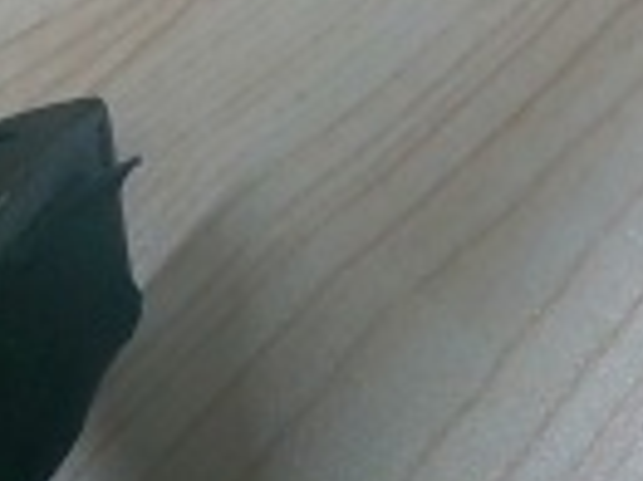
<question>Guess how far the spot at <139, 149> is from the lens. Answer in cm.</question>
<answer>11 centimetres</answer>
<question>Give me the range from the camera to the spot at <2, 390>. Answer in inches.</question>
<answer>3 inches</answer>
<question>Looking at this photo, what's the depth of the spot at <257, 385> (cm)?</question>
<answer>10 centimetres</answer>
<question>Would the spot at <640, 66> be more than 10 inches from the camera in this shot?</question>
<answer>no</answer>
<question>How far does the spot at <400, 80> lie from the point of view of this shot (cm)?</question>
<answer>11 centimetres</answer>
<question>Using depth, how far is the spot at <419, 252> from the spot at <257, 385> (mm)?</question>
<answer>20 millimetres</answer>
